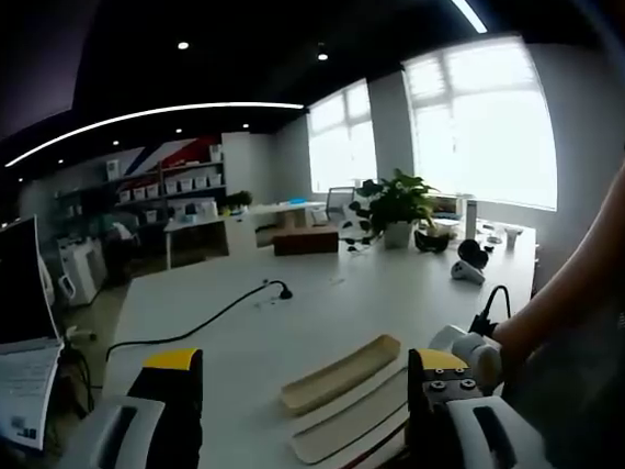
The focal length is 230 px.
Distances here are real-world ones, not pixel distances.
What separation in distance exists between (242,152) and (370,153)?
12.538ft

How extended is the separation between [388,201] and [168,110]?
4.175 m

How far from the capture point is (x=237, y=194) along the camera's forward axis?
3477 mm

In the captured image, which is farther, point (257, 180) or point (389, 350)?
point (257, 180)

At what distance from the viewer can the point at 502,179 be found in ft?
5.556

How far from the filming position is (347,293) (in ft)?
2.158

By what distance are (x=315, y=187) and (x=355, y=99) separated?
2031 millimetres

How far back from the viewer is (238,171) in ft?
18.977

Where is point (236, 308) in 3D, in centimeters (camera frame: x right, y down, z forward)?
(-21.8, 20.8, 61.5)

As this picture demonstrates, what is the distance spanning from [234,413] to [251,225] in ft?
9.844

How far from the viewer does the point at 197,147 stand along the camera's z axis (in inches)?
206.81

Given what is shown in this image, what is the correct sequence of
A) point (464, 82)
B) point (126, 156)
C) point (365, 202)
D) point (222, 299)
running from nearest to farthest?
point (222, 299) → point (365, 202) → point (464, 82) → point (126, 156)

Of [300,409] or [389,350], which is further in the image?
[389,350]

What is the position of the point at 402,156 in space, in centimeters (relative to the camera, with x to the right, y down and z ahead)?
(115.2, -100.5, 270.1)

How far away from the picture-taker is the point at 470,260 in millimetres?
734

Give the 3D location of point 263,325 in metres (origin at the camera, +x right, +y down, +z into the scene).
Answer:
(-0.118, 0.219, 0.522)

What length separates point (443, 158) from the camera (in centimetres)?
225.6

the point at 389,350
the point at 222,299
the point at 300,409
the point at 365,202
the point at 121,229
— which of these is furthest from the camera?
the point at 121,229

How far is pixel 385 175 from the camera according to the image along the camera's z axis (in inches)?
118.87

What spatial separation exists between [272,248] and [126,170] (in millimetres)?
5749

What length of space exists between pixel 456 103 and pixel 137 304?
10.069ft

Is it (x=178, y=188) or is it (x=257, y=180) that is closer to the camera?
(x=178, y=188)

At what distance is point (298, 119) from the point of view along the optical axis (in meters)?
4.849
